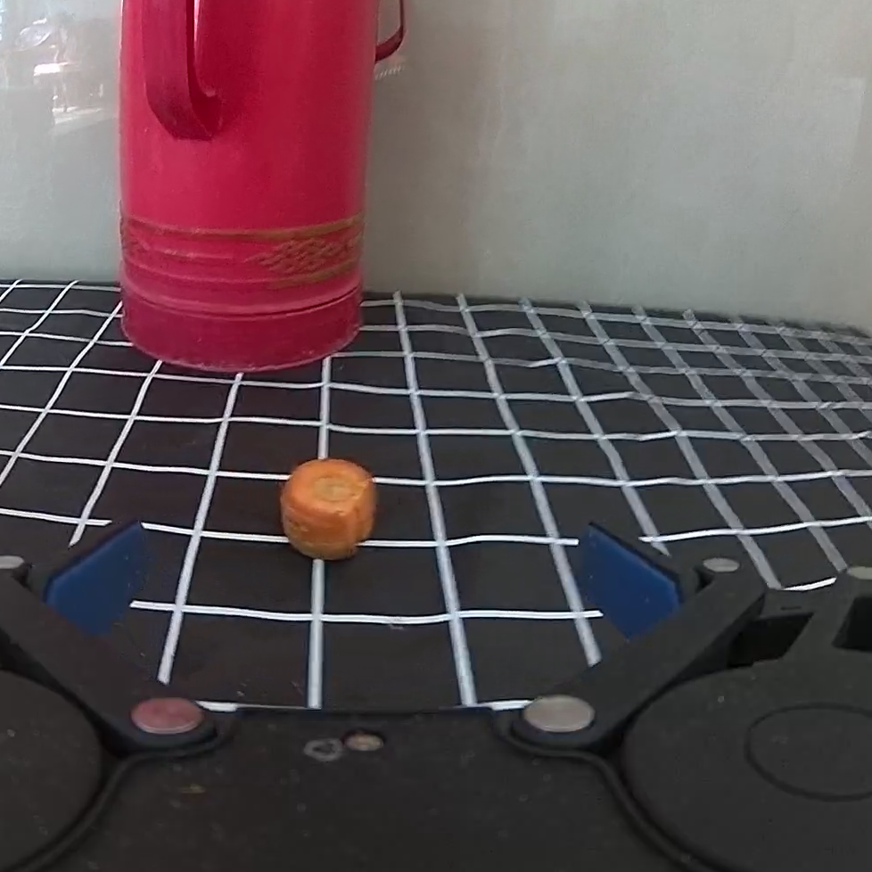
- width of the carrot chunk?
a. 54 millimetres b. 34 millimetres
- b
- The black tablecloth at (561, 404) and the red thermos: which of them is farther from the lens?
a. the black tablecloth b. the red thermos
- a
